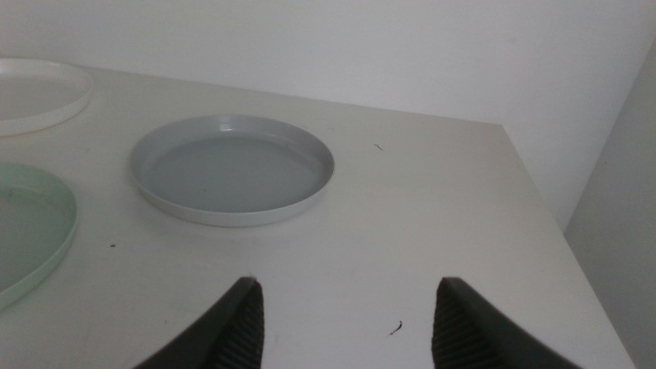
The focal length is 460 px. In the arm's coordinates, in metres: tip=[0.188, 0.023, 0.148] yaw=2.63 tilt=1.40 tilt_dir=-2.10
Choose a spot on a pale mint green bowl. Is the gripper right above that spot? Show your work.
Pale mint green bowl: at (37, 199)
Where the gripper would land: below the image
Error right in the image: about -0.229 m
Error up in the image: about 0.229 m
Image right, in the arm's axes = (cos(yaw), sin(yaw)) = (cos(2.63), sin(2.63)) = (-0.872, 0.490)
Image up, in the arm's axes = (-sin(yaw), cos(yaw)) = (-0.490, -0.872)
Move = error right * image right + error up * image up = -0.229 * (-0.872, 0.490) + 0.229 * (-0.490, -0.872) = (0.087, -0.312) m
Target = tip + move = (0.188, 0.023) + (0.087, -0.312) = (0.275, -0.289) m
Length of the move = sqrt(0.087^2 + (-0.312)^2) = 0.324 m
Lined up (within 0.02 m)? 0.324 >= 0.02, so no
